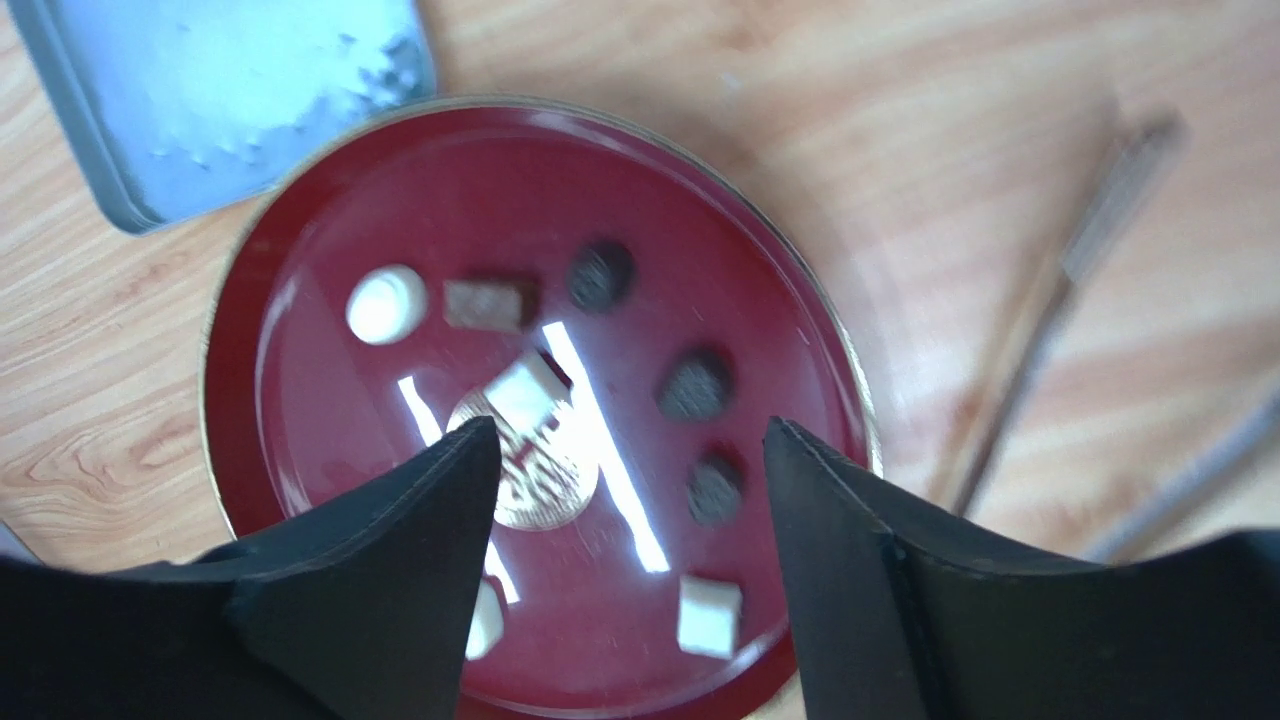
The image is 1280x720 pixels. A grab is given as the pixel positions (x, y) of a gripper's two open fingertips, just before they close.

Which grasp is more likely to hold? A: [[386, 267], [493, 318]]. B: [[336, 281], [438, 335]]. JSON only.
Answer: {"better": "B", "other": "slips"}

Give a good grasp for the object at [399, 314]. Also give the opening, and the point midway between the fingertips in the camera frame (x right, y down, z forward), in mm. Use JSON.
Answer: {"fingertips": [[338, 269], [440, 340]], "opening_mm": 56, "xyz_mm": [-107, -23, 285]}

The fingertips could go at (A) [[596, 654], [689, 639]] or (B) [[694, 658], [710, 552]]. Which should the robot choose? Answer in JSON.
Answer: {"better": "B", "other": "finger_hits_object"}

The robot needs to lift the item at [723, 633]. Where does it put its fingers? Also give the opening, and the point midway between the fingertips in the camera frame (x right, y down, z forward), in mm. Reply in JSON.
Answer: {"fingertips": [[659, 601], [764, 616]], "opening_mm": 47, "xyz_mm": [36, 113, 290]}

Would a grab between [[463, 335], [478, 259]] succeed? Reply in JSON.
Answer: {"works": true}

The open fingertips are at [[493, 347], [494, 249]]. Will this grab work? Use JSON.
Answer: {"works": true}

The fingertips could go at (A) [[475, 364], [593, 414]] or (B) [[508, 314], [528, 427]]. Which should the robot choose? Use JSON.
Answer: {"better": "A", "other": "slips"}

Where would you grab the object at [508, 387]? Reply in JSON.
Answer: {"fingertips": [[493, 353], [565, 436]]}

